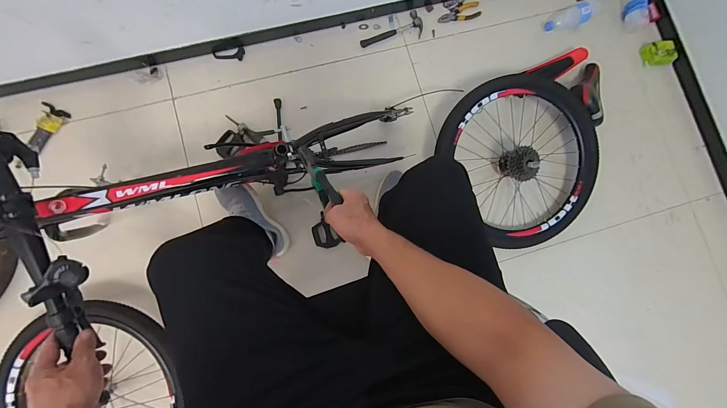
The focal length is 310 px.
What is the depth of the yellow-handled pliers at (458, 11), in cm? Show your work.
Edges: (438, 18), (481, 13)
Physical size parallel to the image plane ~ 15.4 cm
Size in the image = sqrt((481 - 438)**2 + (18 - 13)**2) = 43 px
Distance from the camera = focal length * physical size / size in the image = 310 * 15.4 / 43 = 111.0 cm
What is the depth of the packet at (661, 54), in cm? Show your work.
Edges: (639, 53), (678, 53)
Physical size parallel to the image plane ~ 13.9 cm
Size in the image = 678 - 639 = 39 px
Distance from the camera = focal length * physical size / size in the image = 310 * 13.9 / 39 = 110.5 cm
